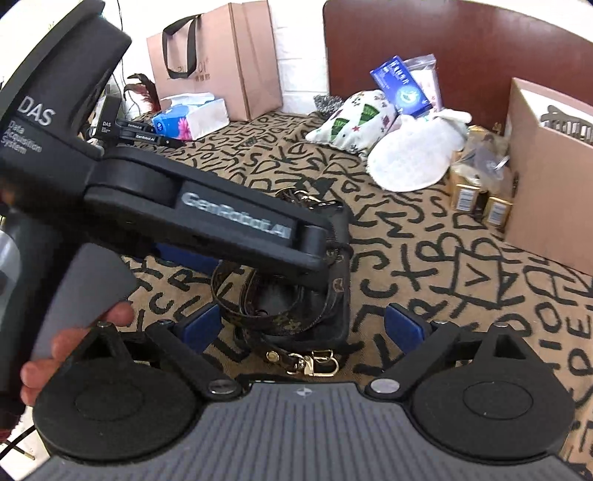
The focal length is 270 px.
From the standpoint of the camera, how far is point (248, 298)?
0.176 metres

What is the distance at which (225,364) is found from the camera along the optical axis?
0.152 m

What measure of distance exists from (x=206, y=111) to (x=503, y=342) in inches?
21.49

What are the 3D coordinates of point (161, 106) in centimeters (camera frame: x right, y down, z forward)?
(-38.5, -35.9, 60.7)

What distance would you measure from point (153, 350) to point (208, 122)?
0.503 metres

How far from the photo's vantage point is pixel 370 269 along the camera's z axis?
20.0 cm

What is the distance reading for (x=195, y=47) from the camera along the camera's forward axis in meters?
0.428

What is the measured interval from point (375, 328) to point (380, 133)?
261 mm

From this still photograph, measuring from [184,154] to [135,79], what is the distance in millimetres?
484

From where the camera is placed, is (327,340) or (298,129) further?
(298,129)

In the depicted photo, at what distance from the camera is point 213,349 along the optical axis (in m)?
0.160

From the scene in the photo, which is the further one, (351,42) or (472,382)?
(351,42)

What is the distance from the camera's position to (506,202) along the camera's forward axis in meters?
0.206

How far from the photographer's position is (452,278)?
18.4 cm

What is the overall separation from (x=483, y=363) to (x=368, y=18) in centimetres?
51.2

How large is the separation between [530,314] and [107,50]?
29.2 cm

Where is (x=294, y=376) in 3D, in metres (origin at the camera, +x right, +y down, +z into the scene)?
(-0.006, 0.078, 0.145)

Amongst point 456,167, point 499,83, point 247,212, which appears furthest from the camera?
point 499,83

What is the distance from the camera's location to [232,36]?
15.40 inches

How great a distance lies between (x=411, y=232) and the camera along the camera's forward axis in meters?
0.225

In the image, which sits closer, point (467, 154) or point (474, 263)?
point (474, 263)

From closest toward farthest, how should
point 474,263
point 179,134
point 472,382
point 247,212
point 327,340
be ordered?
1. point 472,382
2. point 247,212
3. point 327,340
4. point 474,263
5. point 179,134

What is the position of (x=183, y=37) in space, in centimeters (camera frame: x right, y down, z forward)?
(-25.8, -43.1, 43.0)
